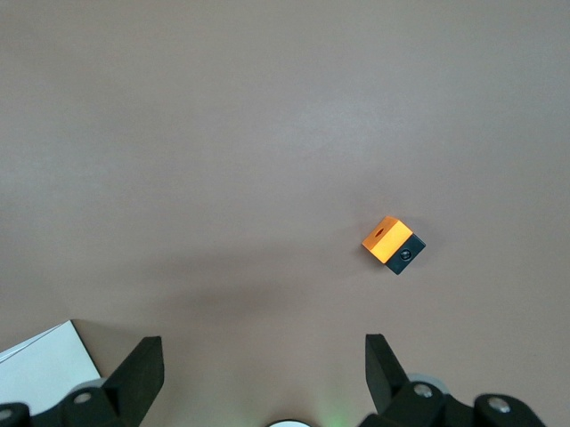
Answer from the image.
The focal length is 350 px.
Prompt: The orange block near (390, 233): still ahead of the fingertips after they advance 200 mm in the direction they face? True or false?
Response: true

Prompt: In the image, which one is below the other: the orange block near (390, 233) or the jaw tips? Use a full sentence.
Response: In the image, the jaw tips are below the orange block near (390, 233).

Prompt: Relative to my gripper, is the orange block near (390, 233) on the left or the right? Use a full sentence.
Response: The side of the gripper that the orange block near (390, 233) is on is the right.

